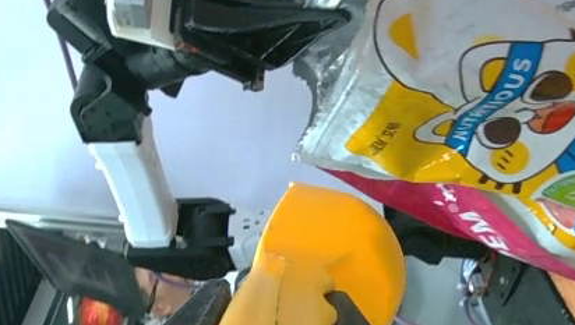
3D distance between the spot at pixel (344, 228) and the spot at pixel (522, 159) - 22.7 centimetres
the spot at pixel (392, 94) z distance from camera - 32.7 centimetres
greater camera distance (the spot at pixel (250, 102), the spot at pixel (344, 228)) - the spot at pixel (250, 102)
